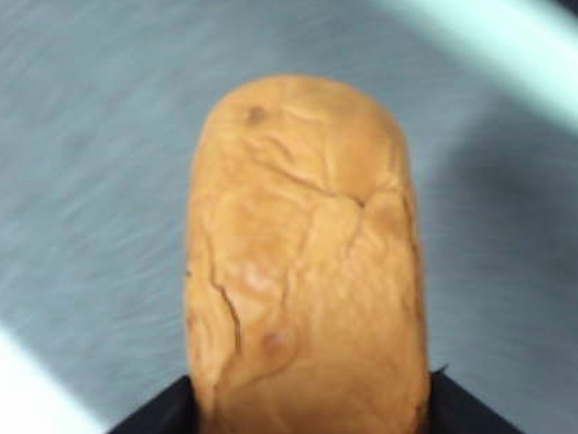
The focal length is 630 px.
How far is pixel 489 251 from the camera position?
25.1cm

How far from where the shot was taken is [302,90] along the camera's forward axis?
4.97 inches

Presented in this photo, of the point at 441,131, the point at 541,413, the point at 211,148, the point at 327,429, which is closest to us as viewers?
the point at 327,429

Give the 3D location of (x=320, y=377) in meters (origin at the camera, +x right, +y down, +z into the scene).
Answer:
(0.005, 0.027, 0.103)

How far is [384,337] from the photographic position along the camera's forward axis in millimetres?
105

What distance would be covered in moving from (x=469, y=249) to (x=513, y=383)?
0.055 meters

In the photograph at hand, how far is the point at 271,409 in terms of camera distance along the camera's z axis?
0.103 metres

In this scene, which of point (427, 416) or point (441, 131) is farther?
point (441, 131)

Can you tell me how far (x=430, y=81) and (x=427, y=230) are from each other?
6.4 centimetres

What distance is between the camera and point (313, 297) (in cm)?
10.5

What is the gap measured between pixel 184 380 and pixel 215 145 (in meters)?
0.045

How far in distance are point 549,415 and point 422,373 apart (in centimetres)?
15.9

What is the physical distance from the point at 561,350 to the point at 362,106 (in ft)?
0.546

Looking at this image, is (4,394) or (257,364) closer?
(257,364)

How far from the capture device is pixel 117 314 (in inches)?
10.90

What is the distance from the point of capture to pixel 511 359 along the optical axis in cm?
24.4

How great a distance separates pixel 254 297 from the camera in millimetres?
105

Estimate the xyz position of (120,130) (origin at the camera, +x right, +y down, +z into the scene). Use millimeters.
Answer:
(-76, -39, 291)

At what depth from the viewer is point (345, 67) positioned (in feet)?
0.902

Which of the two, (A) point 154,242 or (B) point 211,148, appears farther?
(A) point 154,242

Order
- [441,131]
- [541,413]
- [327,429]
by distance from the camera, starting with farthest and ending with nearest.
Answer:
[441,131] → [541,413] → [327,429]

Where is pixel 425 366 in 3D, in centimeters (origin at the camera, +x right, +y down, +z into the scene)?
(2.4, 2.6, 11.0)
